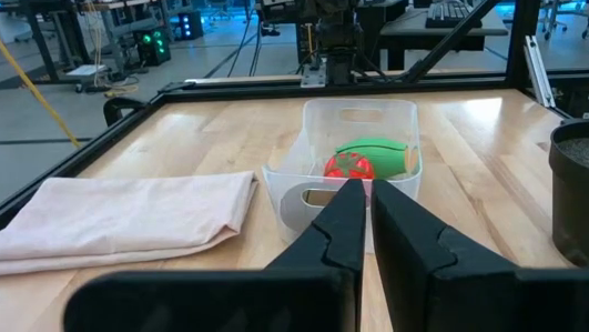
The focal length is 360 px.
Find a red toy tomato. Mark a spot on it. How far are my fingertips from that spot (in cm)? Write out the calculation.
Where the fingertips would meet: at (370, 198), depth: about 11.0 cm
Red toy tomato: at (347, 166), depth: about 37.4 cm
Forward = object depth - fingertip depth = 37.4 - 11.0 = 26.4 cm
Right of the fingertips: about 0.1 cm
Down from the fingertips: about 1.2 cm
Distance = sqrt(forward^2 + right^2 + down^2) = sqrt(26.4^2 + 0.1^2 + 1.2^2) = 26.4 cm
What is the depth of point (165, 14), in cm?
434.9
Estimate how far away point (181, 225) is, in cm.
34.3
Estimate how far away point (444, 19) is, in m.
1.003
